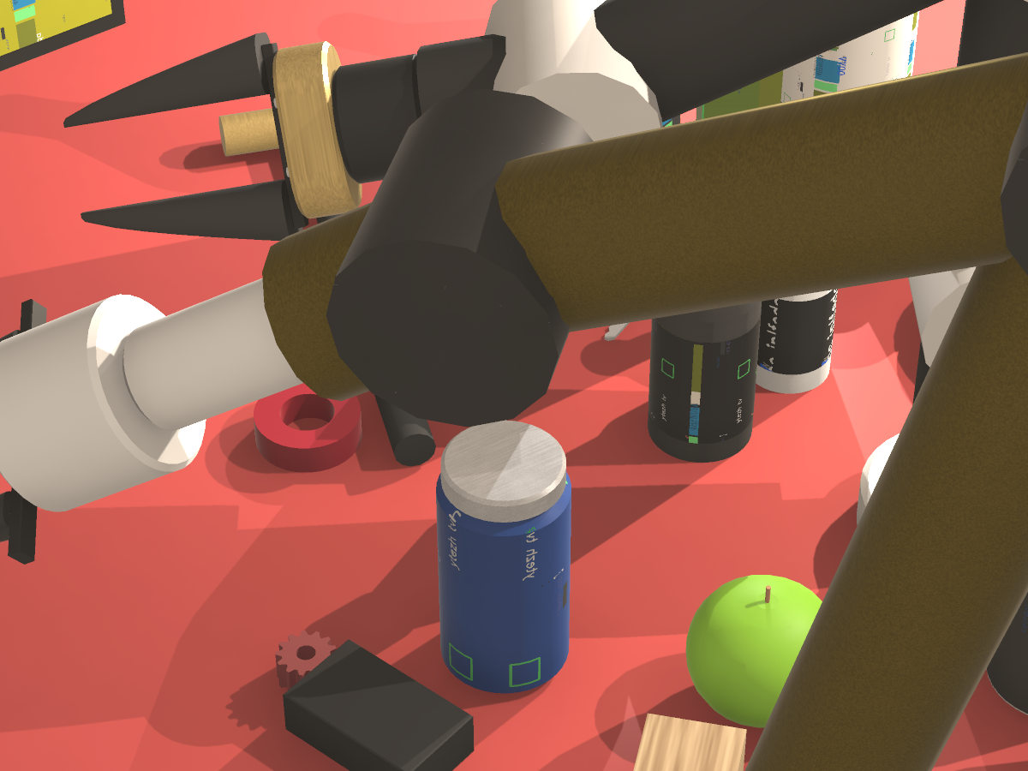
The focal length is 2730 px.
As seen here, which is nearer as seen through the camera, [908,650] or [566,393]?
[908,650]

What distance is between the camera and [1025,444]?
0.874 m

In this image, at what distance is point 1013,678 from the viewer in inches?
56.01

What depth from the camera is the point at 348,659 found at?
56.24 inches

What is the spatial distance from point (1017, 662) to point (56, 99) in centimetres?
79.7

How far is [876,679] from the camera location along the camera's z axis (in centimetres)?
96.4

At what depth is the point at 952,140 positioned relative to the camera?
82.6cm

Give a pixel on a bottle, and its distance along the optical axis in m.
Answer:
[703,382], 1.541 m

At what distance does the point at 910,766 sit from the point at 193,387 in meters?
0.296

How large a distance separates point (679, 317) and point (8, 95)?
577 millimetres

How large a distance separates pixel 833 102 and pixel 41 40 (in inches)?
36.40

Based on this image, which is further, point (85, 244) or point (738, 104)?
point (85, 244)

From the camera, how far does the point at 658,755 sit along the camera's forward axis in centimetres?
135.0

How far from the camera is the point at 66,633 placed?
1481 mm

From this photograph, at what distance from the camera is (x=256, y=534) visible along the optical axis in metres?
1.538

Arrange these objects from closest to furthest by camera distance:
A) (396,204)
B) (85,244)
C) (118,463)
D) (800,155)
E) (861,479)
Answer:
1. (800,155)
2. (396,204)
3. (118,463)
4. (861,479)
5. (85,244)

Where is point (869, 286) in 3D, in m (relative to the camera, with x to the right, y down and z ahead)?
(0.221, -0.062, 1.702)

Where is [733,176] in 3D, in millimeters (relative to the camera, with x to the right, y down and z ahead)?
(70, -67, 868)

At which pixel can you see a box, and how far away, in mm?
(376,716), 1398 mm
